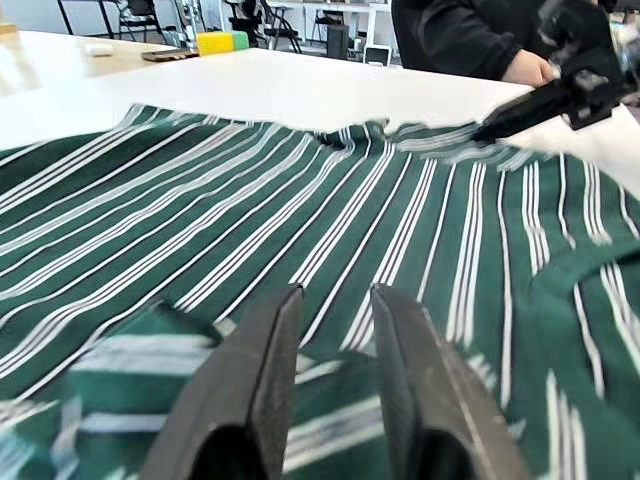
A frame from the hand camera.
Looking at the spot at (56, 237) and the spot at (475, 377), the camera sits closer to the spot at (475, 377).
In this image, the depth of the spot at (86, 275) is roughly 16cm.
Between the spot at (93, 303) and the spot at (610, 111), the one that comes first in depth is the spot at (93, 303).
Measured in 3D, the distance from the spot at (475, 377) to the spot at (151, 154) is 27cm.
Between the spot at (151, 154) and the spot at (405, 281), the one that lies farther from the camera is the spot at (151, 154).
